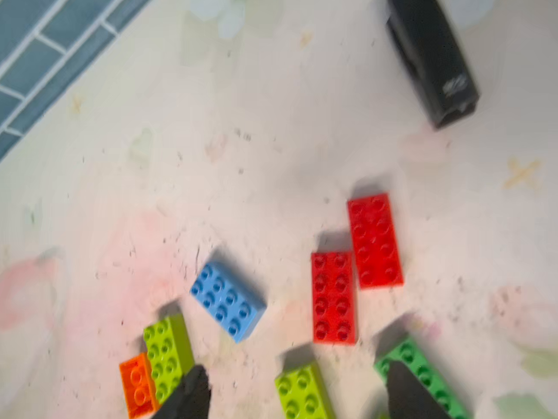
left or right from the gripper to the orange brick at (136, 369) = left
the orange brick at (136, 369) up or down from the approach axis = down
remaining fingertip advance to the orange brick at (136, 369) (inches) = 4.7
